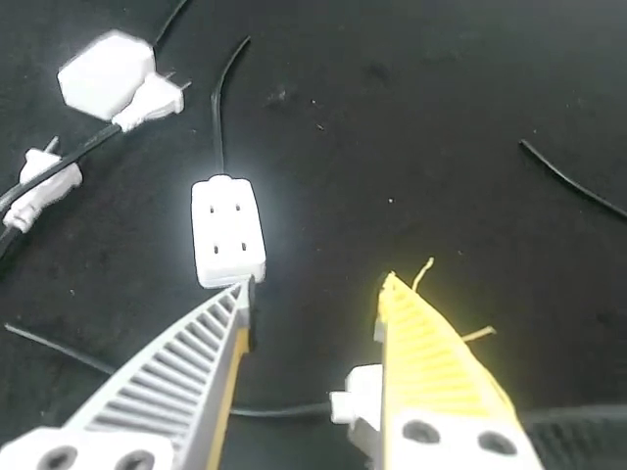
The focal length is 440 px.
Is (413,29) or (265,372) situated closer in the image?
(265,372)

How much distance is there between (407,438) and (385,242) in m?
0.168

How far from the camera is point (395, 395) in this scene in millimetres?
86

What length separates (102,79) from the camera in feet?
0.779

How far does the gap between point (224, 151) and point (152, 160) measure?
0.040 m

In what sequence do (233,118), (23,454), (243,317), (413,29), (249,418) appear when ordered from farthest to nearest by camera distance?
(413,29), (233,118), (249,418), (243,317), (23,454)

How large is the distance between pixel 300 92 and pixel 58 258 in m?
0.179

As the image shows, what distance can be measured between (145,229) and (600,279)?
0.244 metres

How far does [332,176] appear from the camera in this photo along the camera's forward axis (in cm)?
26.2

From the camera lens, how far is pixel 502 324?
223 mm

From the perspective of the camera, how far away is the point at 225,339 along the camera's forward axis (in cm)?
9.4

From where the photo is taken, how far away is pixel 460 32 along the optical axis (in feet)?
1.185

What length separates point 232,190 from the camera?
21.3cm

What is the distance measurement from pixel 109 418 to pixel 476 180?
9.94 inches

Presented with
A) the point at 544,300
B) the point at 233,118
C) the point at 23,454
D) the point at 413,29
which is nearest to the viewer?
the point at 23,454

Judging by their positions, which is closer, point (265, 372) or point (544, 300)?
point (265, 372)

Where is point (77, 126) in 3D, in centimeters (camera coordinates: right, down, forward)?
(-12.3, -5.6, 24.6)

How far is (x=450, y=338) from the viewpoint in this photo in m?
0.094

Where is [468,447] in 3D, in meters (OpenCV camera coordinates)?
(0.027, 0.036, 0.072)

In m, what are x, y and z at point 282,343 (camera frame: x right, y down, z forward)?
(-0.009, 0.051, 0.199)

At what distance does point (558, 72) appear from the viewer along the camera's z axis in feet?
1.141

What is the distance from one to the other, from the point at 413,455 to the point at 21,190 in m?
0.192

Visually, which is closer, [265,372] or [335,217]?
[265,372]
